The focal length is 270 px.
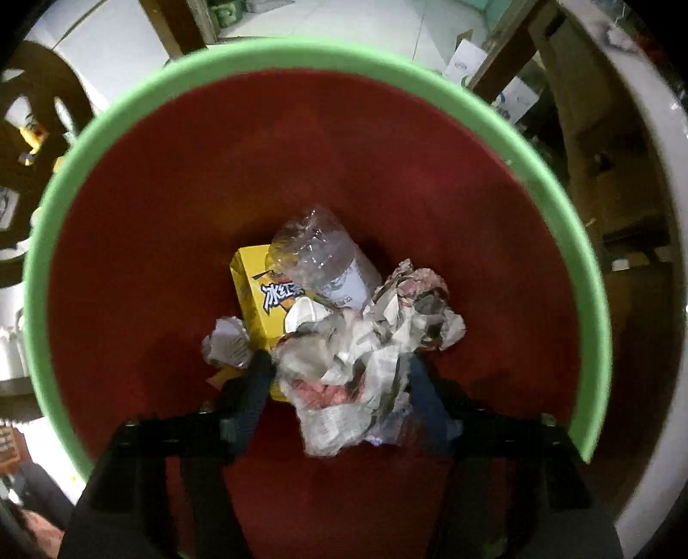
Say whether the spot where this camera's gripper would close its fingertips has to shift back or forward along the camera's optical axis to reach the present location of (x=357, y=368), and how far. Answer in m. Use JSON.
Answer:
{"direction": "back", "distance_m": 0.020}

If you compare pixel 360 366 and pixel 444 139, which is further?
pixel 360 366

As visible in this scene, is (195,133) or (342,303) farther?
(342,303)

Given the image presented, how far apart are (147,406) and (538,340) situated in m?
0.220

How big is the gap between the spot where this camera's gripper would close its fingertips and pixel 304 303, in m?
0.069

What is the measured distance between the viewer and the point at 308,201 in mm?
183

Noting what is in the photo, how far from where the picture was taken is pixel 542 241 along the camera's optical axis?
0.263ft

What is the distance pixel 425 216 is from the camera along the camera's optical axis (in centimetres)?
14.3

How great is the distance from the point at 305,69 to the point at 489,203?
9.2 cm

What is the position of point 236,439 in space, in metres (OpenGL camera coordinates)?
(-0.033, -0.051, -0.070)

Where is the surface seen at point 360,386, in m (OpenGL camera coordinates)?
(0.009, -0.045, -0.108)

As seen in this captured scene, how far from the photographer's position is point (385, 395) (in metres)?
0.109

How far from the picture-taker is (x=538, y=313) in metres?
0.090

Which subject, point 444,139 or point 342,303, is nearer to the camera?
point 444,139

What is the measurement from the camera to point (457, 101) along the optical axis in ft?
0.236

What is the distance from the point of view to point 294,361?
0.108 meters

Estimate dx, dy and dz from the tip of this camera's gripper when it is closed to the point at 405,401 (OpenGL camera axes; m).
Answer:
(0.030, -0.019, 0.021)

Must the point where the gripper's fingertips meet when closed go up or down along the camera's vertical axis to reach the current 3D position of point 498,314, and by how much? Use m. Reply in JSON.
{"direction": "up", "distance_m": 0.019}

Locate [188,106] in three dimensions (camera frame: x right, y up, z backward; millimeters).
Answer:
(-61, 71, -76)

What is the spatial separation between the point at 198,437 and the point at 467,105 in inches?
5.62

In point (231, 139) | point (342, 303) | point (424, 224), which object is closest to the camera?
point (231, 139)

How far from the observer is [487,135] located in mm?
75

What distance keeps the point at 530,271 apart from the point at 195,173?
0.554 feet

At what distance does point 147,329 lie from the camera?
141 mm

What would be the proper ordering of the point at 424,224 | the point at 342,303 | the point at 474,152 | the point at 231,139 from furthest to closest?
the point at 342,303
the point at 424,224
the point at 231,139
the point at 474,152

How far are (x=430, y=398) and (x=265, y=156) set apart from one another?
0.141 metres

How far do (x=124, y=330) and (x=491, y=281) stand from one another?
20.9 cm
